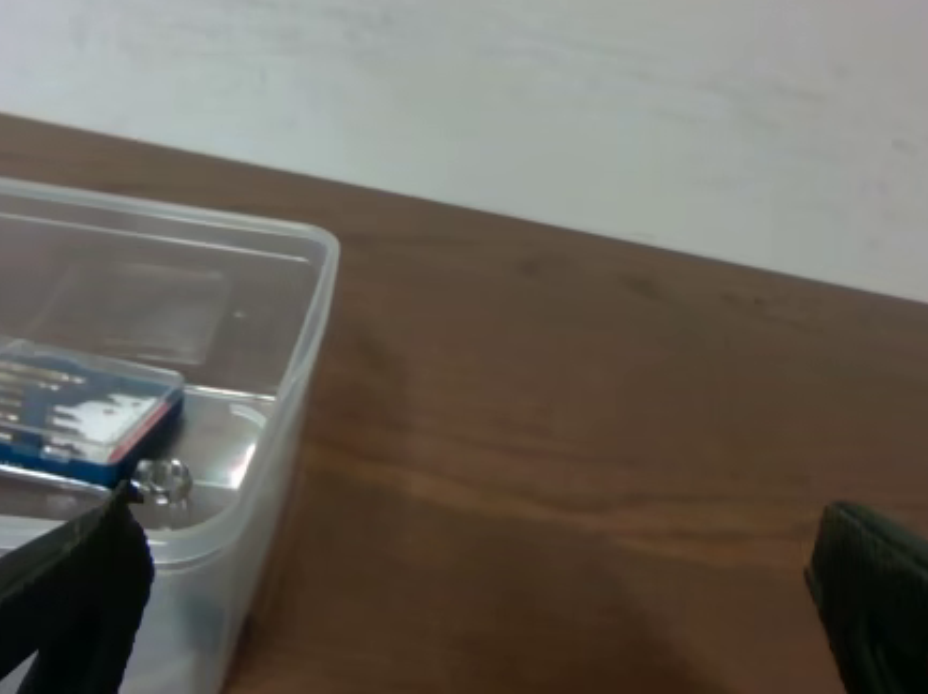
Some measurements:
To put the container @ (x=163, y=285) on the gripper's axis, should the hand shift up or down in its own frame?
down

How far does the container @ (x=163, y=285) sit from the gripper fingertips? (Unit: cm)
29.2

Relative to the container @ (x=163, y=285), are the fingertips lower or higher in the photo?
lower

